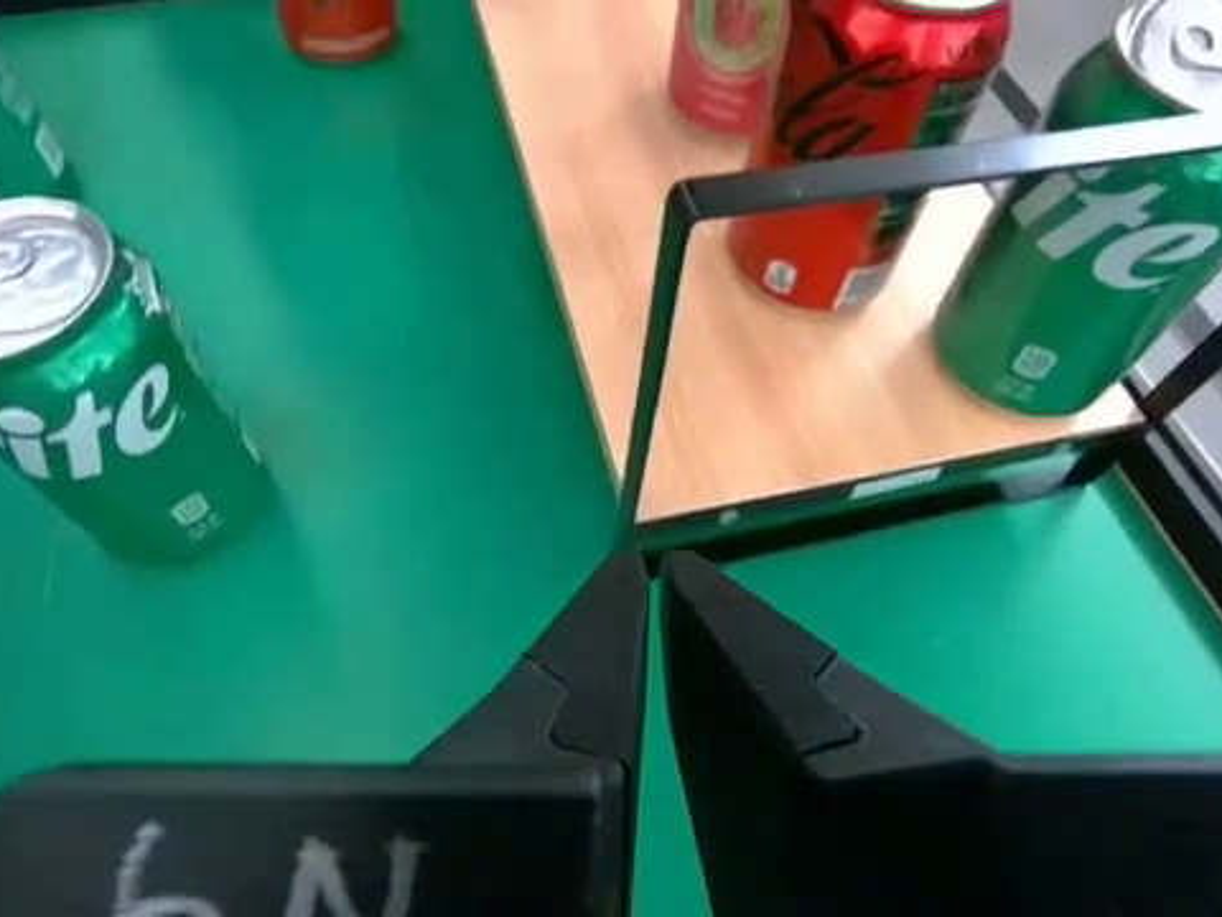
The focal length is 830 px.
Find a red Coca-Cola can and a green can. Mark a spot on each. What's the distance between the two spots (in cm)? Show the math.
Red Coca-Cola can: pixel (889, 64), depth ~ 22.5 cm
Green can: pixel (42, 334), depth ~ 20.4 cm
Gap in the image plane ~ 23.1 cm
Depth gap = 22.5 - 20.4 = 2.1 cm
Straight-line distance = sqrt(gap in the image plane**2 + depth gap**2) = sqrt(23.1**2 + 2.1**2) = 23.2 cm
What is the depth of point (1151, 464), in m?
0.328
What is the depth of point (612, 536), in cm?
31.5
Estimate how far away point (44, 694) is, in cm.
27.6
